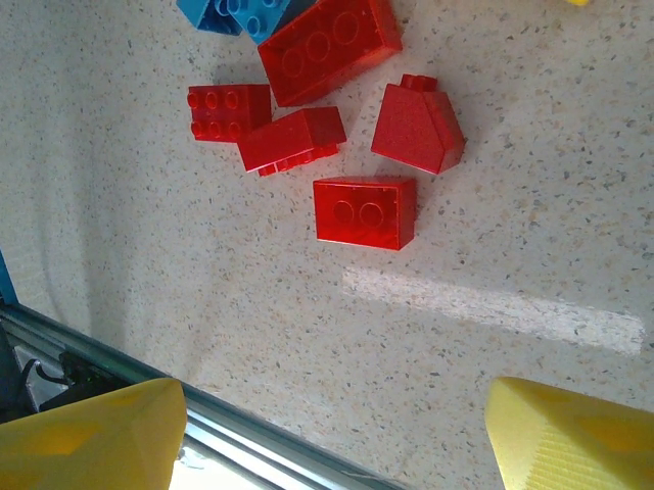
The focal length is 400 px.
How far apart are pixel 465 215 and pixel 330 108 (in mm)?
87

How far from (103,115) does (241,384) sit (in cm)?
25.1

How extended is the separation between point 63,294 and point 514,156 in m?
0.521

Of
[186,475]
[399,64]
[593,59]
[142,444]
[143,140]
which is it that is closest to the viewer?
[142,444]

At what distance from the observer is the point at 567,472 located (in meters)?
0.064

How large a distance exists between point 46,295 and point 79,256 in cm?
14.1

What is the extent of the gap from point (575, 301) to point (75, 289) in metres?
0.497

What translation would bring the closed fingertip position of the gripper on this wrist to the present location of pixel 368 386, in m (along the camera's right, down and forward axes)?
(0.025, 0.055, 0.167)

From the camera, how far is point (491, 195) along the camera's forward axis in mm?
183

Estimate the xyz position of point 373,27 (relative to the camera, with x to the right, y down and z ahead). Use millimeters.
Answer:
(19, -93, 165)

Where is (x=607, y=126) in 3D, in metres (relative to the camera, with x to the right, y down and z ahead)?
(0.107, -0.047, 0.152)

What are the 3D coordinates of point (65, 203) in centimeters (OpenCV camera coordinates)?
(-27.1, -4.7, 40.9)

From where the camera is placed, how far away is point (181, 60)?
260 mm

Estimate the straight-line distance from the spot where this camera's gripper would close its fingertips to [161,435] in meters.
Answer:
0.038

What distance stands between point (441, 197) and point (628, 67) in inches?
3.34

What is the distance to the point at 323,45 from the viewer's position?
18.1 cm

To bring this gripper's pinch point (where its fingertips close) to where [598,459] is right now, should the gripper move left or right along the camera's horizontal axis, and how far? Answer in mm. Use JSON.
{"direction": "right", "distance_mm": 38}

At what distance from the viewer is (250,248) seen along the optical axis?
0.280 metres

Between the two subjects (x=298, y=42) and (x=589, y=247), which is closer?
(x=589, y=247)

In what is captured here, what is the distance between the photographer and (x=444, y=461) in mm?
246

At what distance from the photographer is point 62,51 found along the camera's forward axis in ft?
1.079

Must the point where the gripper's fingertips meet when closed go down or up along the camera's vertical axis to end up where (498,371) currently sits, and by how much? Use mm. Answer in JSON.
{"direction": "down", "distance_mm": 29}

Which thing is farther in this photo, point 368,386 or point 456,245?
point 368,386

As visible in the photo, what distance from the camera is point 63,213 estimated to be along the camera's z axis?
41.9 centimetres

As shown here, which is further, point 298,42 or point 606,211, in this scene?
point 298,42

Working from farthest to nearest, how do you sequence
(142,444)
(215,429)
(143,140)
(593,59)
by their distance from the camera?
(215,429) → (143,140) → (593,59) → (142,444)

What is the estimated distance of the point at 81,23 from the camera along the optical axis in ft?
1.001
